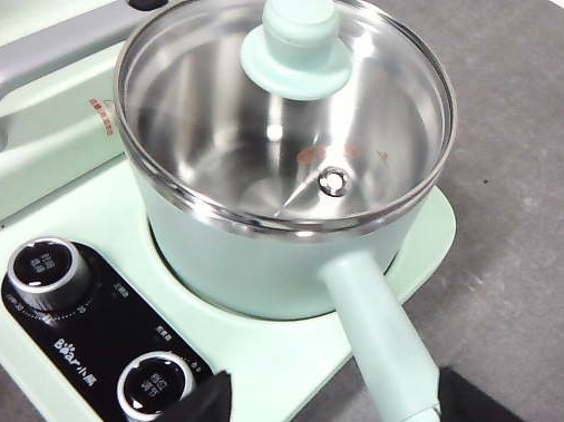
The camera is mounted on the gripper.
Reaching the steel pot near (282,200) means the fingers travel 30 millimetres to the left, 4 millimetres up and 173 millimetres forward.
